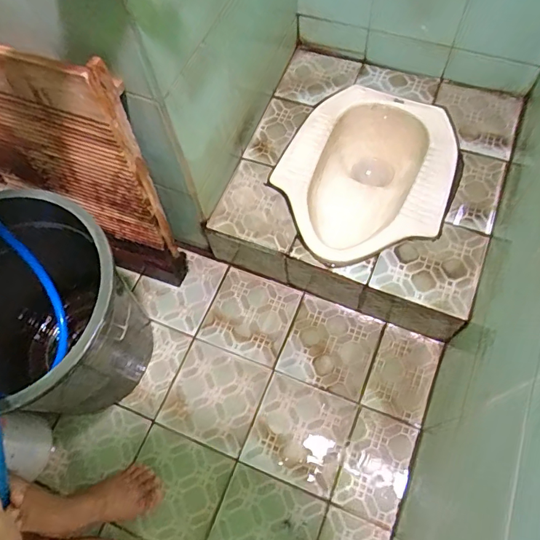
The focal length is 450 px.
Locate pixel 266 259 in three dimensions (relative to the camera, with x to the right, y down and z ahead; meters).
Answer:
(-0.008, -0.025, 1.025)

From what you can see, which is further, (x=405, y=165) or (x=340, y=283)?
(x=405, y=165)

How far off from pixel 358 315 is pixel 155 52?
0.70 m

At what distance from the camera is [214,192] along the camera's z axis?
3.813 feet

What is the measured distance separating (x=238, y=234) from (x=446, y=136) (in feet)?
1.90

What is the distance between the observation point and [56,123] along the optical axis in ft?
2.44

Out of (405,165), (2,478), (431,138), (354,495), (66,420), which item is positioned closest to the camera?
(2,478)

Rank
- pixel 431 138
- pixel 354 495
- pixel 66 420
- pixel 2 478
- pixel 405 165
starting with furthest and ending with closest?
pixel 405 165 > pixel 431 138 > pixel 66 420 > pixel 354 495 > pixel 2 478

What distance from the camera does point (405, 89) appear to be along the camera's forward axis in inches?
46.54

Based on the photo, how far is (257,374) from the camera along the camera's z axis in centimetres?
102.0

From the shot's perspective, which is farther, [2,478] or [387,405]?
[387,405]

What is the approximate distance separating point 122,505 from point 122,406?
21.1 centimetres

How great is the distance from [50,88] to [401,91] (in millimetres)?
871

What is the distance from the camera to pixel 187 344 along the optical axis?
1061 millimetres

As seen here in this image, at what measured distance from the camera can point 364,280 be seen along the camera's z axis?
0.94m

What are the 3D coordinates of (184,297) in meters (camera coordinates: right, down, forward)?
(-0.215, 0.069, 1.119)

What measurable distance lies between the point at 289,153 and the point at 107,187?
44.6cm

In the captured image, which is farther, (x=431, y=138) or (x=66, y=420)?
(x=431, y=138)

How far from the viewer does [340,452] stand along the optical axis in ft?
3.08

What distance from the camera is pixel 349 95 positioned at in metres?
1.19

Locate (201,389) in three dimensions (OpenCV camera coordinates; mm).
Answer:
(-156, 272, 1013)

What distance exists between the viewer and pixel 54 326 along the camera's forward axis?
3.188ft

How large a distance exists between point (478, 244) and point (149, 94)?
72.5 centimetres
